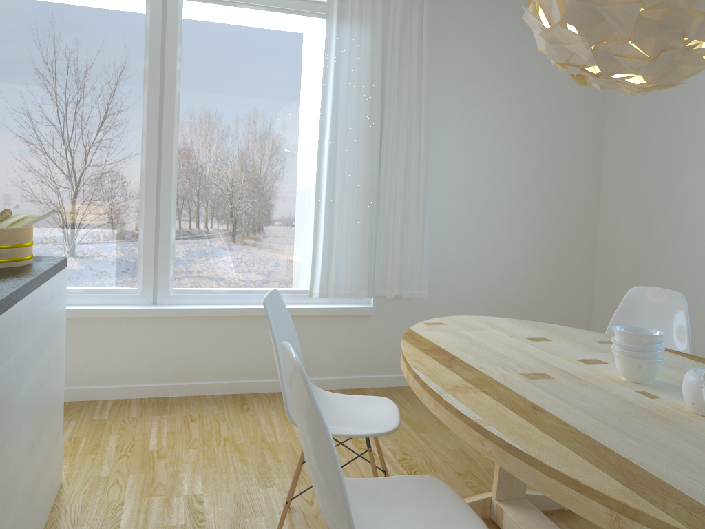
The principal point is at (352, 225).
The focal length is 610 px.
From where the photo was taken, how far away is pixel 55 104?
3482mm

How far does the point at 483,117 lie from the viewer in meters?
4.14

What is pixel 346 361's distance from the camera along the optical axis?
3.97 meters

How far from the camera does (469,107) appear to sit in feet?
13.5

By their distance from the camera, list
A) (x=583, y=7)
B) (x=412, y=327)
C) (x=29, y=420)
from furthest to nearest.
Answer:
(x=412, y=327) > (x=29, y=420) > (x=583, y=7)

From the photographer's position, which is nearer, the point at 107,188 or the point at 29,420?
the point at 29,420

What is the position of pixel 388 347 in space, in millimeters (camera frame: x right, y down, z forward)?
(240, 806, 4046)

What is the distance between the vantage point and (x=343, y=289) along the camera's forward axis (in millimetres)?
3809

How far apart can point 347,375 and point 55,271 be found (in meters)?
2.17

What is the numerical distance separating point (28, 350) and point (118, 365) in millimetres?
1796

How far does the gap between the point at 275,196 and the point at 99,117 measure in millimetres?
1124

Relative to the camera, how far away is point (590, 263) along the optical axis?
14.6 ft

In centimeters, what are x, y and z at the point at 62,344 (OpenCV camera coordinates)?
(-117, 48, 246)

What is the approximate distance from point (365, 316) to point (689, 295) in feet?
6.45

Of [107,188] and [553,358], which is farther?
[107,188]

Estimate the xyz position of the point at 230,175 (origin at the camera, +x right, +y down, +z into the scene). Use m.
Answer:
(-0.75, -0.31, 3.78)

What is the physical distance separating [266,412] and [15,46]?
250cm

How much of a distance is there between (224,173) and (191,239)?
1.49ft

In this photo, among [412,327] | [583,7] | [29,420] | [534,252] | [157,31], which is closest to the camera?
[583,7]

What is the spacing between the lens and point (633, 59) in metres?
1.59

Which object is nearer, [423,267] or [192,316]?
[192,316]

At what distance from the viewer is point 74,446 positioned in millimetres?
2905

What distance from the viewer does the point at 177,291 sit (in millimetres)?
3721
